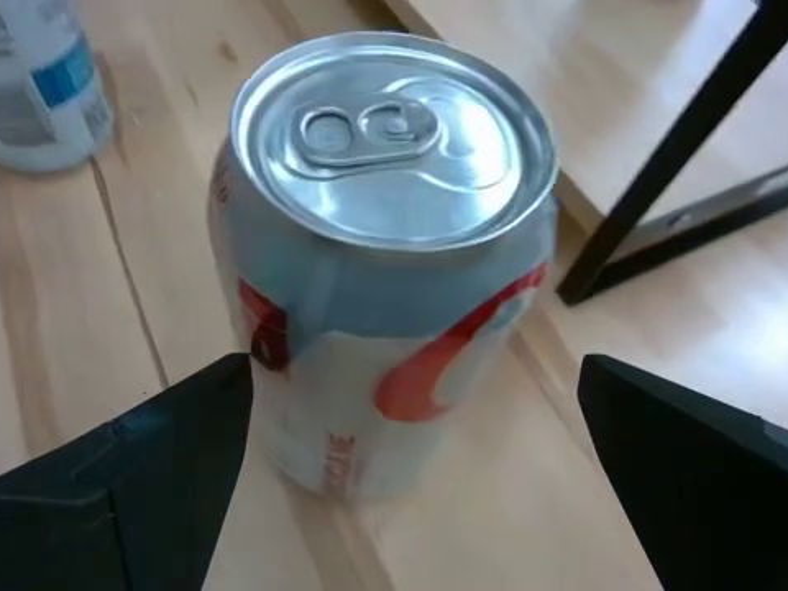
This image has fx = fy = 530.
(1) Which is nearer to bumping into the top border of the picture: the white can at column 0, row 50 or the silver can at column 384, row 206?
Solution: The white can.
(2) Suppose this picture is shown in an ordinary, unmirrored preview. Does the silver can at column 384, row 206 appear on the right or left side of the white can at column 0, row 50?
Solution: Right.
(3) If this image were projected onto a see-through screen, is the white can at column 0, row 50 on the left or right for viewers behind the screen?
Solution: Right.
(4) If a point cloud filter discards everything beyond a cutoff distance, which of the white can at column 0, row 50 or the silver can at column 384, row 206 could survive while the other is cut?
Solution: The silver can.
